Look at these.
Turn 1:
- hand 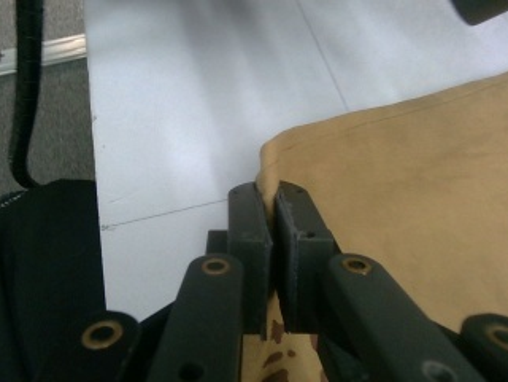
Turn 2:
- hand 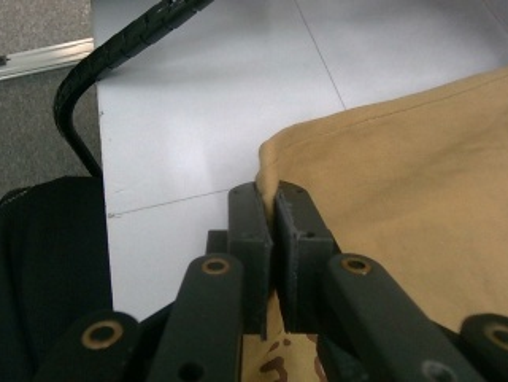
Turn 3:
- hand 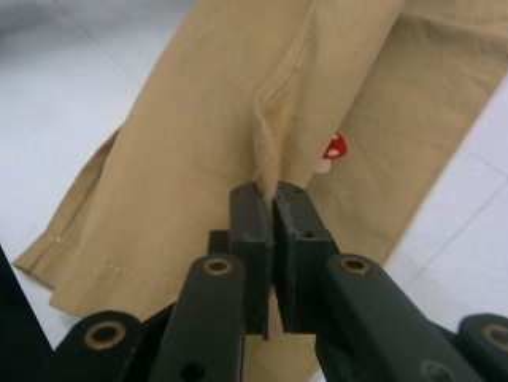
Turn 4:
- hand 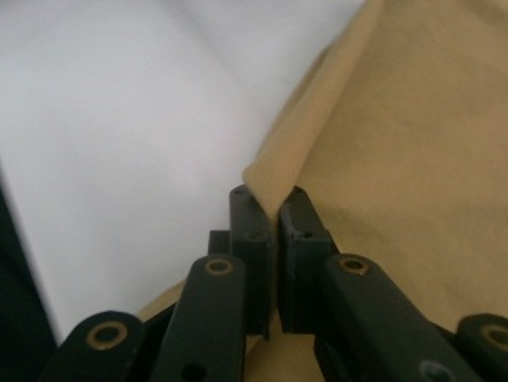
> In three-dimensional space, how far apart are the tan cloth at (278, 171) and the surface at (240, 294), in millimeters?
I get 49 mm.
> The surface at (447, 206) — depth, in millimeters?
Somewhere near 104 mm.
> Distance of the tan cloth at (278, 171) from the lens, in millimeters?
Approximately 104 mm.
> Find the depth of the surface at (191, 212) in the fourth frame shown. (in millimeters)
That's 131 mm.
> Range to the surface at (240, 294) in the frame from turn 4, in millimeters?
It's roughly 63 mm from the lens.
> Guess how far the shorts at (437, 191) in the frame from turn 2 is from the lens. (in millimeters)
117 mm or so.
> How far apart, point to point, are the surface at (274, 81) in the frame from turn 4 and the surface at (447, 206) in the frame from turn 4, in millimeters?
Roughly 80 mm in a straight line.
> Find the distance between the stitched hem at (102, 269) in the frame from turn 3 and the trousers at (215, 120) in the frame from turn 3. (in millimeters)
~79 mm
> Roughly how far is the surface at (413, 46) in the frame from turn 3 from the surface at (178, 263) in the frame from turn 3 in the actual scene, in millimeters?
I'd say 178 mm.
